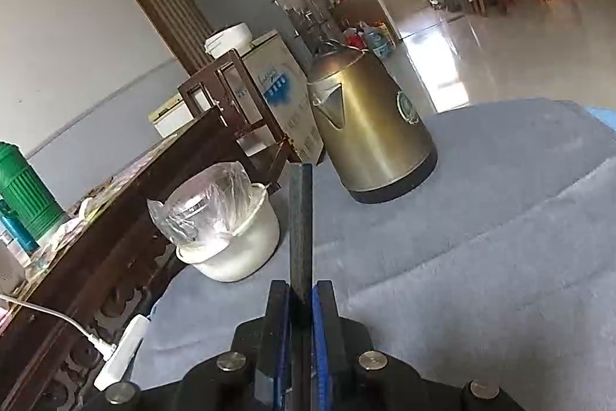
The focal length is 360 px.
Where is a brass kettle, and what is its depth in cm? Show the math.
Position in the image: (380, 147)
Edge pixels: (331, 49), (403, 193)
Apparent size = √((403 - 331)² + (193 - 49)²) = 161 px
Physical size ≈ 22.5 cm
Distance = focal length · physical size / apparent size = 360 · 22.5 / 161 = 50.3 cm
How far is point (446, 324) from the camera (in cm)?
29.8
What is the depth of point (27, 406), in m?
0.385
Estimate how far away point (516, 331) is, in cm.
24.8
